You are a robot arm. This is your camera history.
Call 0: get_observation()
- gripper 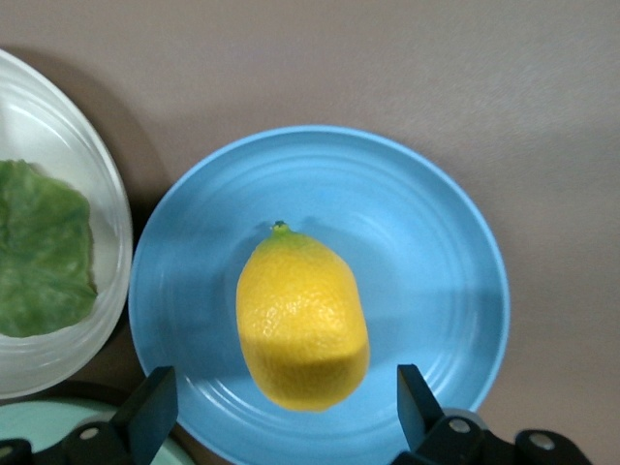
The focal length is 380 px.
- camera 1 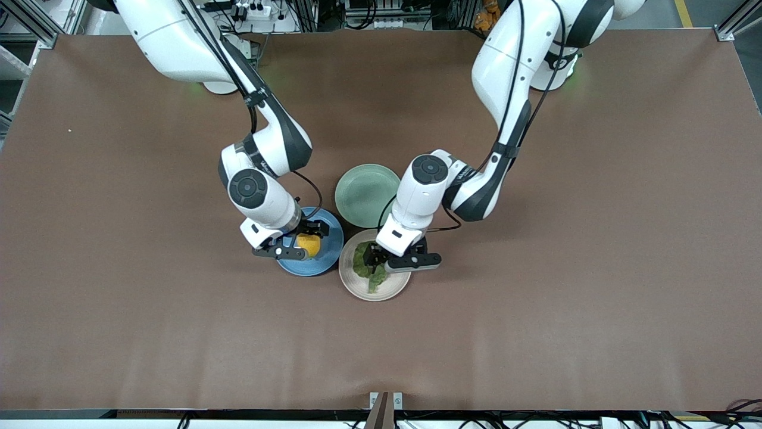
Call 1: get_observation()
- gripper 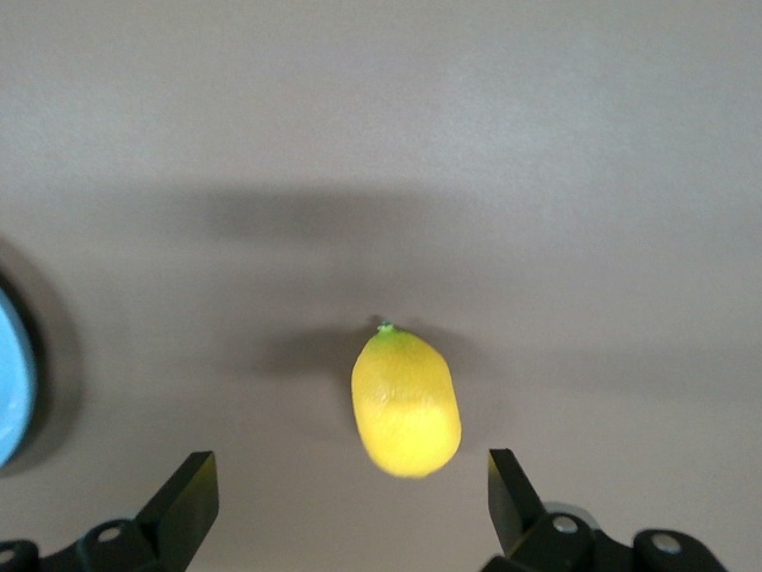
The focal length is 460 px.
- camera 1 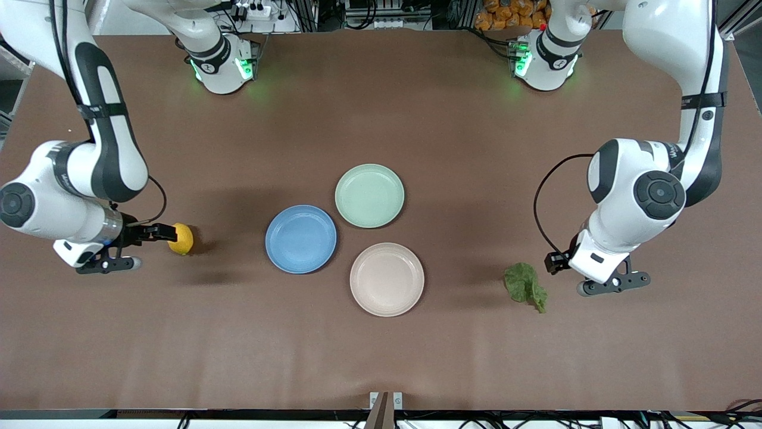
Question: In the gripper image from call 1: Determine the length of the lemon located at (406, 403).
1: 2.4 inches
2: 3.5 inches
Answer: 2: 3.5 inches

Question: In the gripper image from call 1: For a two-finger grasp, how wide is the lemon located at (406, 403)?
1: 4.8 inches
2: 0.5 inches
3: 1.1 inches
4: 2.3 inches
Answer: 4: 2.3 inches

